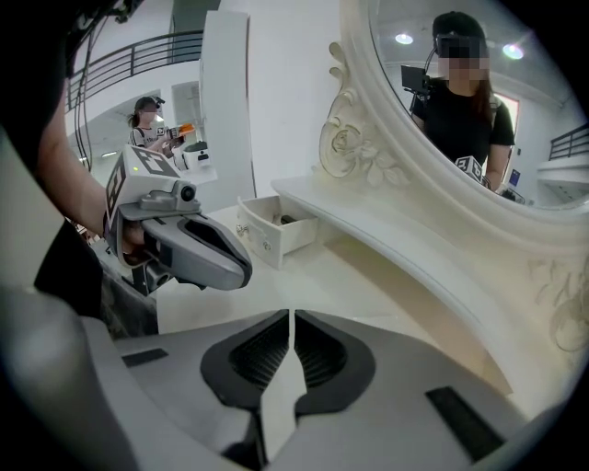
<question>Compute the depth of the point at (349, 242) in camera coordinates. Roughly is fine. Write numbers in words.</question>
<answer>twenty-nine centimetres</answer>
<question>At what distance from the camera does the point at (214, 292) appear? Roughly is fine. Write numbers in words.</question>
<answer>nineteen centimetres</answer>
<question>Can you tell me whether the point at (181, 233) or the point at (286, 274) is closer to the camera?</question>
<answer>the point at (181, 233)</answer>
